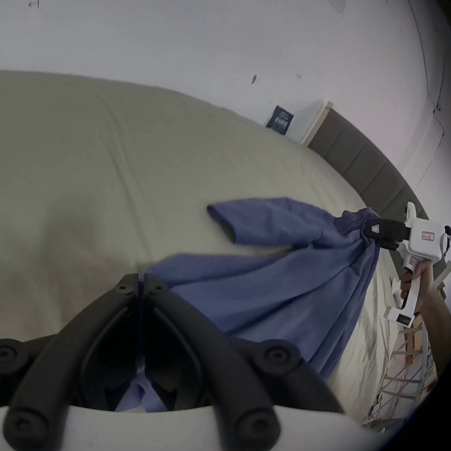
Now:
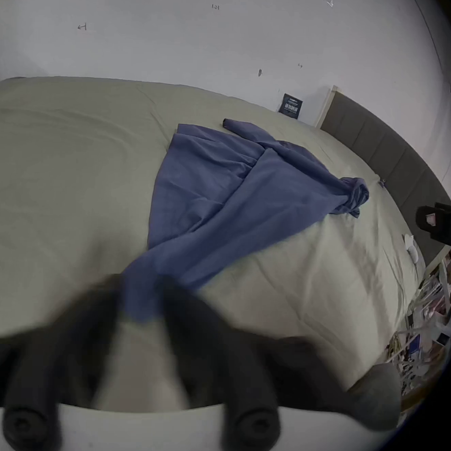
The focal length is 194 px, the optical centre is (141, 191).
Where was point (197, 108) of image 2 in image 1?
[185, 137]
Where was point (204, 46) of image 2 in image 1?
[192, 40]
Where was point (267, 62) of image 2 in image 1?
[264, 69]
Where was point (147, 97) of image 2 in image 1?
[109, 114]
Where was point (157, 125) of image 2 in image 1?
[124, 199]
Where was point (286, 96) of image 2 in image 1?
[277, 108]
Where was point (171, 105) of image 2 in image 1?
[147, 131]
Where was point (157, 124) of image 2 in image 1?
[124, 194]
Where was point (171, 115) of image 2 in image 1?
[149, 160]
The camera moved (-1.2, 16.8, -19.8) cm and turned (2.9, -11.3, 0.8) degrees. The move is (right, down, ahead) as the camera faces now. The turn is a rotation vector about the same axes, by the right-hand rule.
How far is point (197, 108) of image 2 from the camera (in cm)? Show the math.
Same point in image 1: (185, 137)
Lens distortion: too large to triangulate
Depth by eye ≈ 56.2 cm
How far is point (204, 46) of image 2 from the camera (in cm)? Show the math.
Same point in image 1: (192, 40)
Lens distortion: too large to triangulate
Depth by eye ≈ 76.9 cm
